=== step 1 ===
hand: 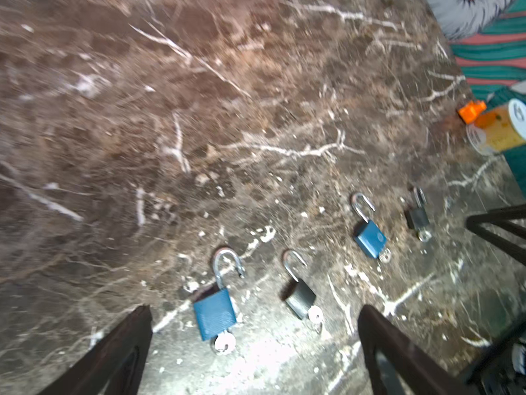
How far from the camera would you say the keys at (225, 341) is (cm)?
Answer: Its depth is about 22.7 cm.
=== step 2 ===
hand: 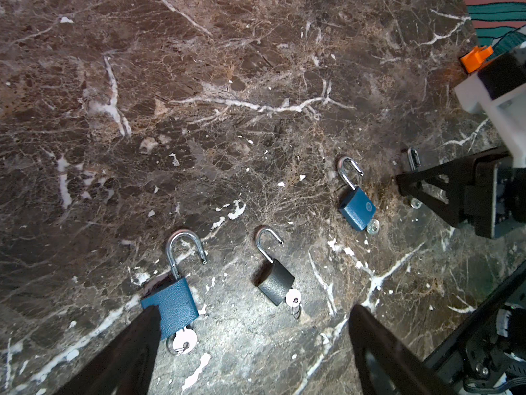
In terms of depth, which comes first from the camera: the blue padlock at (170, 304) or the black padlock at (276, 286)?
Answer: The blue padlock, by the look of it.
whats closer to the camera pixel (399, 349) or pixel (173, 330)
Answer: That would be pixel (399, 349).
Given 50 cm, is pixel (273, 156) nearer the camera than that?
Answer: yes
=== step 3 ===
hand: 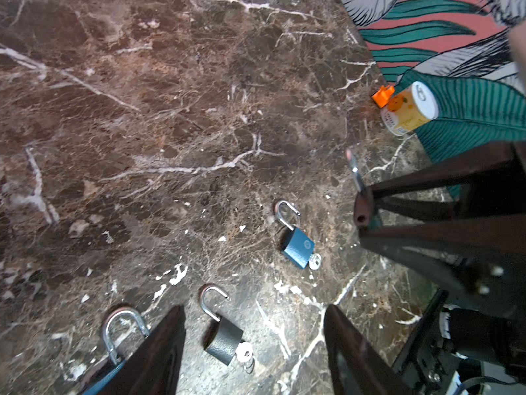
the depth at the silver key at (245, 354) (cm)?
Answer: I'd estimate 23.4 cm.
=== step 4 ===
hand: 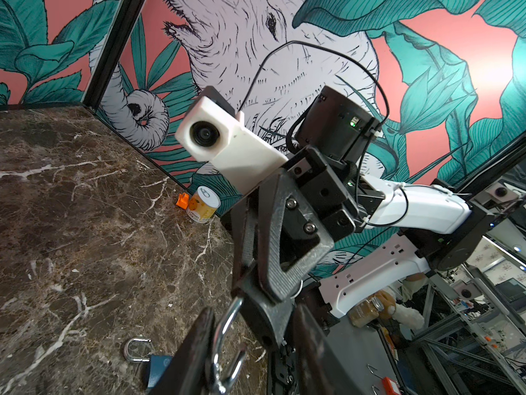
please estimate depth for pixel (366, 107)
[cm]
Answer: Around 61.7 cm.
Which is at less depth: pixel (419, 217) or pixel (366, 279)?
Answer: pixel (419, 217)
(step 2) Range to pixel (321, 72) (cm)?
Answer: Somewhere near 28.2 cm.
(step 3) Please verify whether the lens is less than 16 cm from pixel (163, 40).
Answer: no
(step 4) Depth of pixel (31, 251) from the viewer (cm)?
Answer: 30.3 cm, roughly.
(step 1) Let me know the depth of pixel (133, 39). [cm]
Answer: Its depth is about 26.4 cm.
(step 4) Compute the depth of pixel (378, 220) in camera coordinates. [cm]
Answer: It's roughly 29.7 cm from the lens.
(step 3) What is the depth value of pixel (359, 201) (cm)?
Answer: That's 16.1 cm.
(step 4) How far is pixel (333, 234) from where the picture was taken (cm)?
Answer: I'd say 17.2 cm.
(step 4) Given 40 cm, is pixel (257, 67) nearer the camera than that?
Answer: no
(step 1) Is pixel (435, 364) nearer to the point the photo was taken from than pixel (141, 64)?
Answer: yes
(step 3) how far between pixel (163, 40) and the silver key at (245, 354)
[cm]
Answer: They're about 36.9 cm apart.
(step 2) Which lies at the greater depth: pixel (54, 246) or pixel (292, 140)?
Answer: It would be pixel (292, 140).
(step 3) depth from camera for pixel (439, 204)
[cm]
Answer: About 16.9 cm.
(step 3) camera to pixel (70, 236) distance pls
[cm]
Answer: I'd say 19.3 cm.
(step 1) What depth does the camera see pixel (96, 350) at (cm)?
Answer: 6.8 cm from the camera.
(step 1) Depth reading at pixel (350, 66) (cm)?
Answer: About 38.7 cm.
